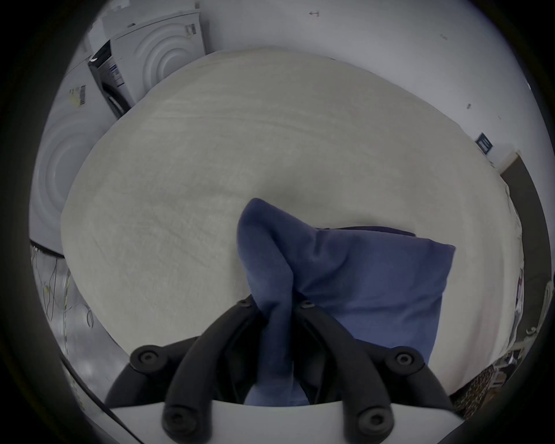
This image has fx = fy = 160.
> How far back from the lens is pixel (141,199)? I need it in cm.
~17.1 centimetres
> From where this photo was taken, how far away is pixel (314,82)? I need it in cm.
~29.7 centimetres
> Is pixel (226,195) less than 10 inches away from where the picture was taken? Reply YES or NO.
YES
